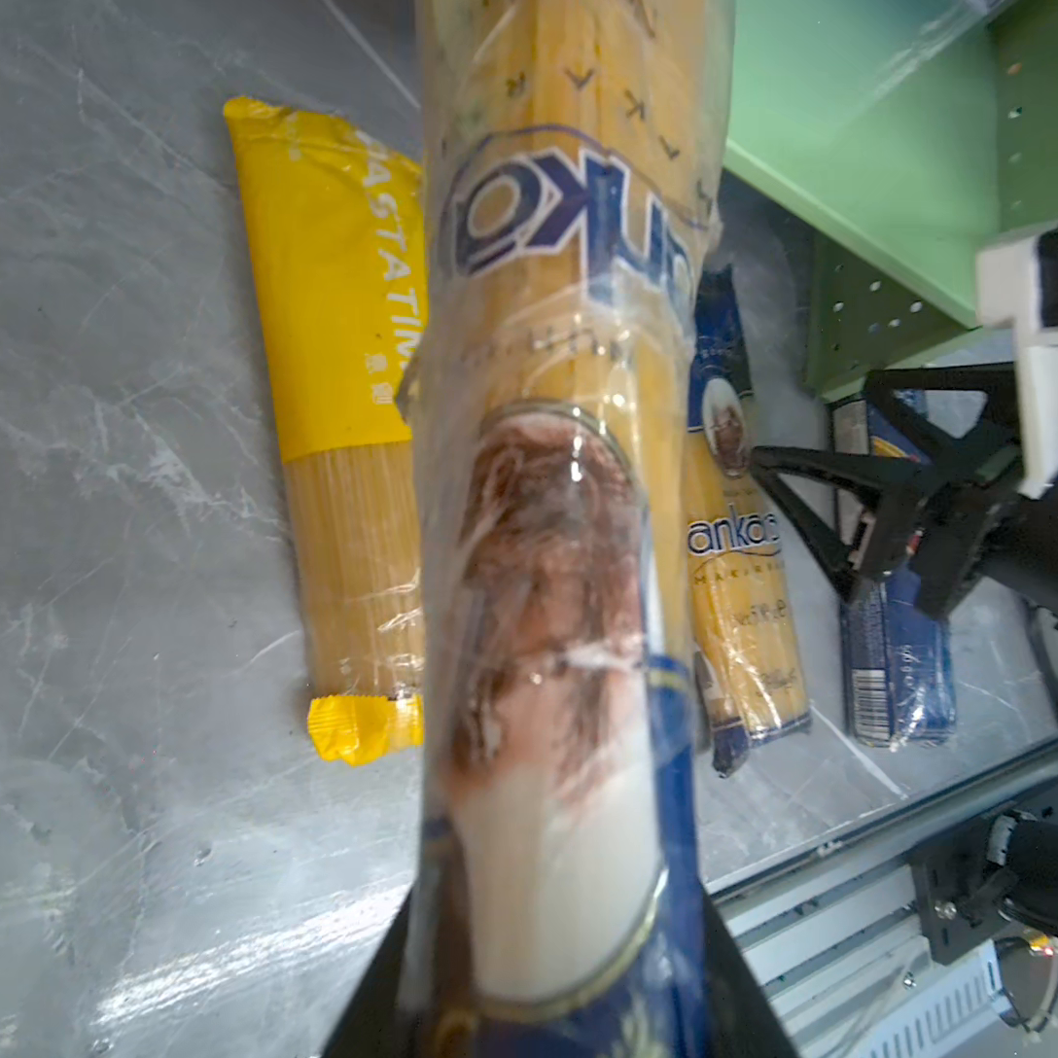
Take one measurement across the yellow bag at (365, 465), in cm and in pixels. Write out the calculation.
True size ~ 26.4 cm
Opposite edges: (318, 114), (404, 746)
Size in the image = sqrt((404 - 318)**2 + (746 - 114)**2) = 638 px
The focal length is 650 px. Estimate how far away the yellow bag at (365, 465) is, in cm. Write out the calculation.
Distance = focal length * true size / size in the image = 650 * 26.4 / 638 = 26.9 cm
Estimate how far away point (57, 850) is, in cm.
23.8
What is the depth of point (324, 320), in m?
0.282
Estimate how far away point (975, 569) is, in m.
0.279
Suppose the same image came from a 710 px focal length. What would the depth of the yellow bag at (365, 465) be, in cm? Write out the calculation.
Distance = focal length * true size / size in the image = 710 * 26.4 / 638 = 29.4 cm
